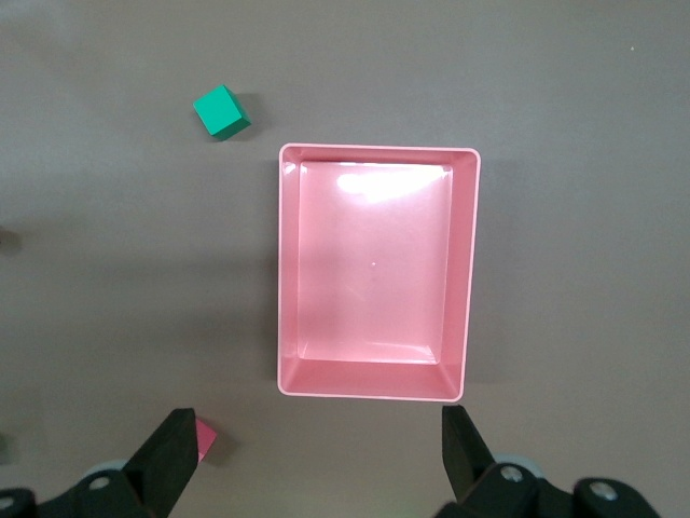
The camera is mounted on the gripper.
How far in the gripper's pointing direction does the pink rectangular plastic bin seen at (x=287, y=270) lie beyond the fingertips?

40.5 centimeters.

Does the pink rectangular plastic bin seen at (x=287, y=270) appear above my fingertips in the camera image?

Yes.

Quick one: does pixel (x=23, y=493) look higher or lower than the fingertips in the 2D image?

Lower.

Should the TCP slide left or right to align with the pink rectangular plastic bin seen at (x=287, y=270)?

Left.

